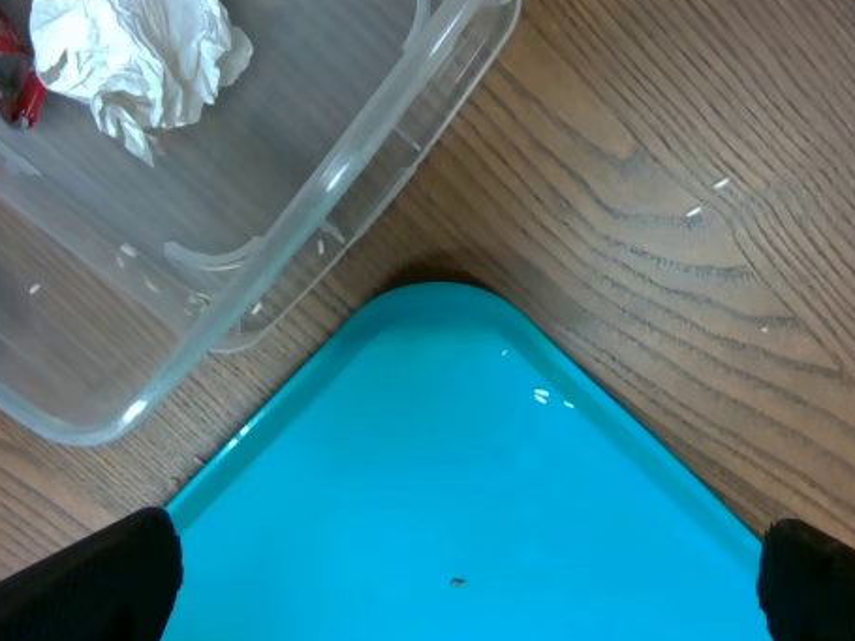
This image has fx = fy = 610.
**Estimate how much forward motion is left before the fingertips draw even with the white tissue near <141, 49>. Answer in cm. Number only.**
13

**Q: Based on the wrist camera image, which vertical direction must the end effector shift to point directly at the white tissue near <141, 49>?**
up

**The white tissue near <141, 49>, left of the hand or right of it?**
left

